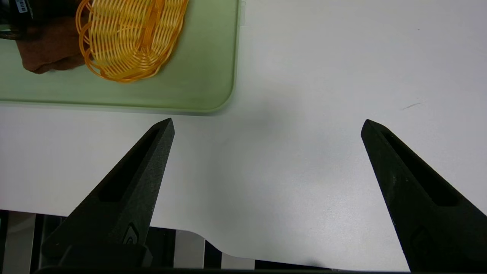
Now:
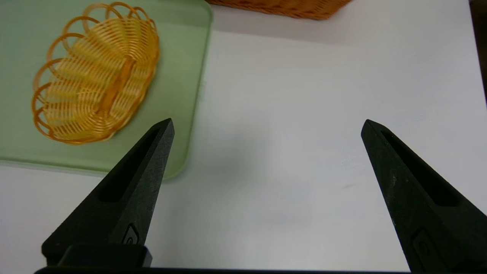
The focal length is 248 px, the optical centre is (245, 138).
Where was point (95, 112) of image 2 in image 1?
[137, 49]
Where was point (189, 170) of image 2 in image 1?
[236, 100]
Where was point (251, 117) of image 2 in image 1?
[298, 36]
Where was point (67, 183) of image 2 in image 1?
[126, 121]
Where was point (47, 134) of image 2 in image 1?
[99, 74]
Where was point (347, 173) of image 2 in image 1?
[411, 90]
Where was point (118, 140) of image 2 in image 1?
[164, 75]
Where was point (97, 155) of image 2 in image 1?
[147, 93]
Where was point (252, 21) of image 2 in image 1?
out of view
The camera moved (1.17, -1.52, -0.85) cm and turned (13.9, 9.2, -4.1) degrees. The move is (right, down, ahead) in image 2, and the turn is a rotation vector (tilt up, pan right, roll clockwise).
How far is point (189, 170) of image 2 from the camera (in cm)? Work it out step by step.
Same point in image 1: (236, 100)
Lens distortion: small
Corrected for the turn = (236, 100) rotated by (-13.9, -9.2, 4.1) degrees = (196, 158)
Shift in y = 158 - 170 = -12 px
Pixels from centre = 158 - 138 = 20 px
Depth = (focal length * move down - pixels from centre * move ahead) / shift = (248 * (-1.52) - 20 * (-0.85)) / (-12) = (-376.96 - (-17)) / (-12) = -359.96 / (-12) = 30.0 cm
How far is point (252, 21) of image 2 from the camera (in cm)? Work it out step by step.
Same point in image 1: out of view, so can't triangulate
Depth by eye ~ 37.2 cm
